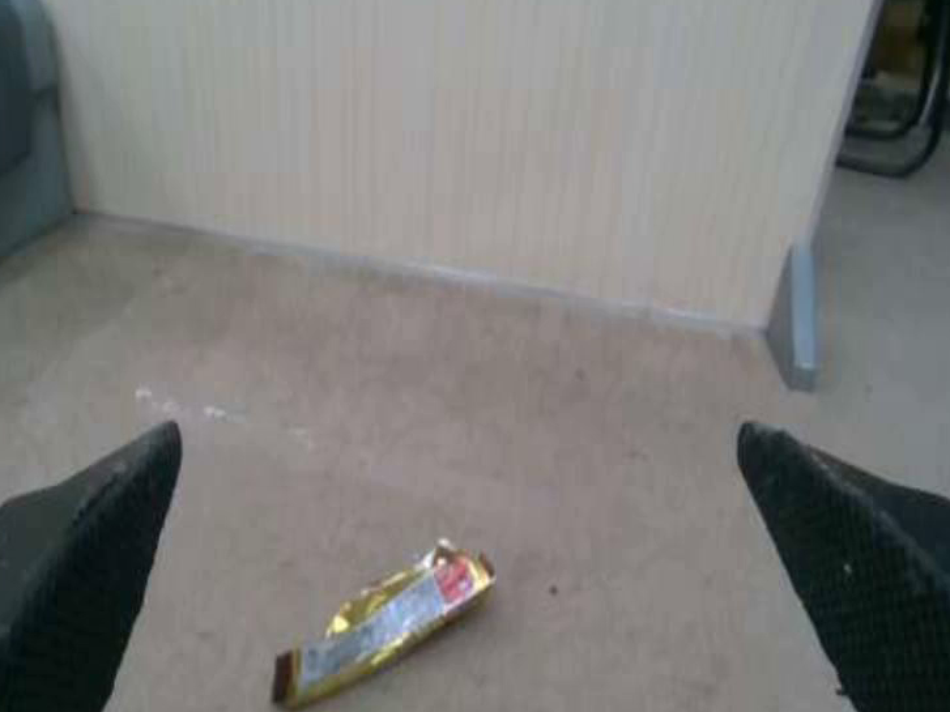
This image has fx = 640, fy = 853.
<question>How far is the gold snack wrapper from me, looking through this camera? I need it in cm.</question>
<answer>49.7 centimetres.</answer>
